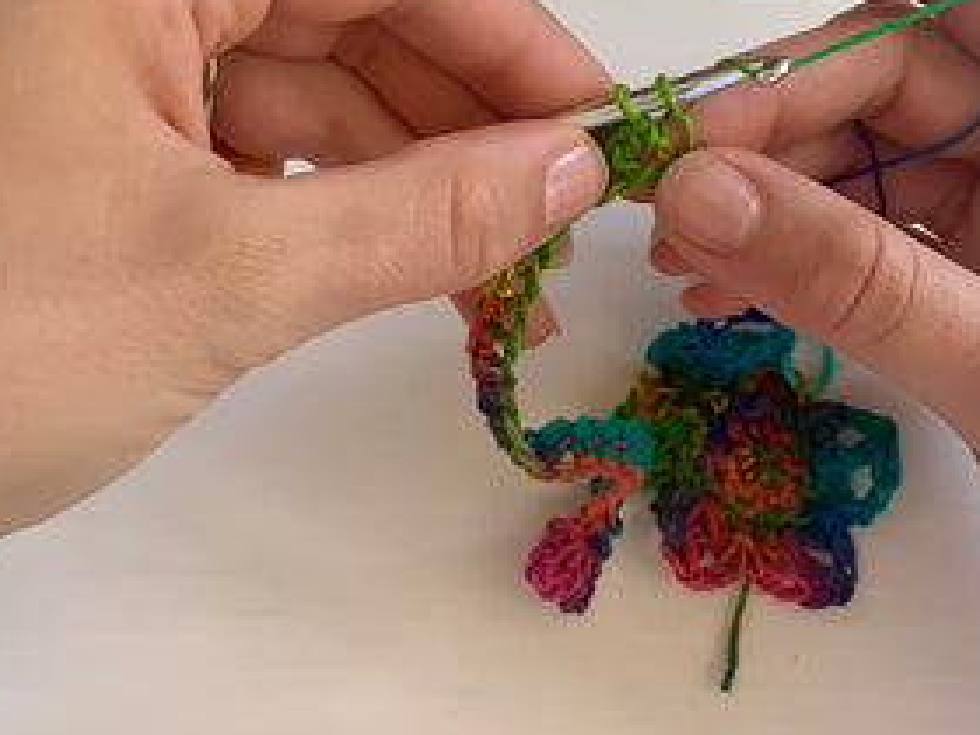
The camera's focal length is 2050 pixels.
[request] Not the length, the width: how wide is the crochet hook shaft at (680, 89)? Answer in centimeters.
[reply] About 0.5 centimetres
